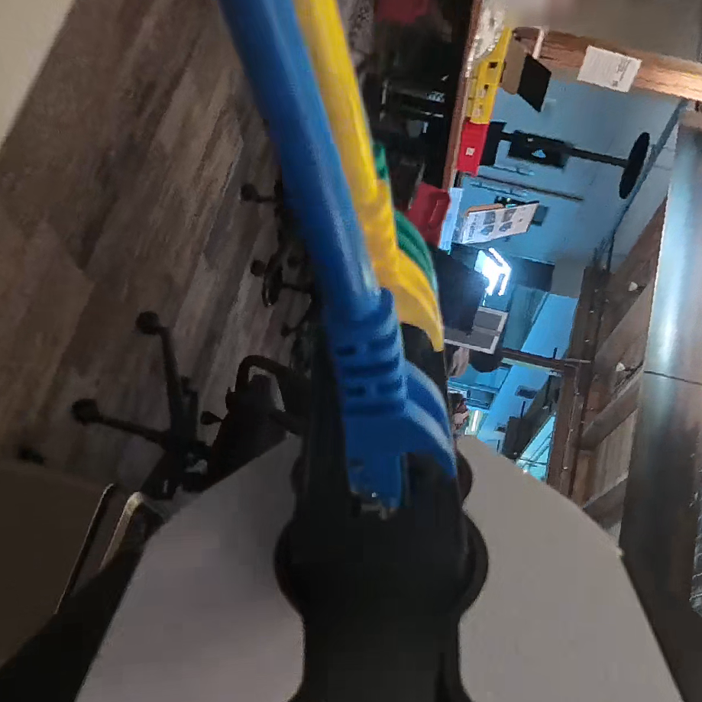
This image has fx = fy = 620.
From this vantage point, how far off is the surface at <77, 538>?
Answer:
approx. 1.169m
depth of the surface at <317, 556>
Answer:
approx. 0.079m
I'd like the distance from the camera to the surface at <143, 100>.
Answer:
approx. 1.841m
Tell me the distance between the surface at <317, 556> and the surface at <373, 333>.
Answer:
approx. 0.031m
